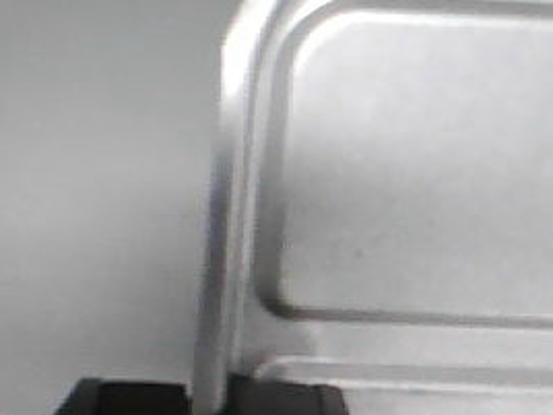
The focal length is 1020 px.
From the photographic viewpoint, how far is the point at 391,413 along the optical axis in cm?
13.9

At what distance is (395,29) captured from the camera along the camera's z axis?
0.449ft

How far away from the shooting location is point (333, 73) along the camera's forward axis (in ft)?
0.445

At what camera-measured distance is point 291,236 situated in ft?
0.446

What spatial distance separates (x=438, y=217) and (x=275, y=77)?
0.030 meters

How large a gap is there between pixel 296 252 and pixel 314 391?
0.082 feet

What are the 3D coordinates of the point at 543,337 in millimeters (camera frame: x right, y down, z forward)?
(37, 18, 145)

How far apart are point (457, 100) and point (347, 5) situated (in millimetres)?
20

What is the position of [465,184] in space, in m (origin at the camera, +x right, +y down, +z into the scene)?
(0.026, -0.003, 0.142)

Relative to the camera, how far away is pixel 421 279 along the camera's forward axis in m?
0.141

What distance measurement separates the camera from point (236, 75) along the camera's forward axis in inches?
5.02

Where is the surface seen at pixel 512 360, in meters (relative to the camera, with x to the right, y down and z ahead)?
(0.033, 0.021, 0.144)

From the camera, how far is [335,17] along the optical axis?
0.134m

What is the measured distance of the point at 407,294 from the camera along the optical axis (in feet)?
0.462

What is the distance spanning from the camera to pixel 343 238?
13.8cm
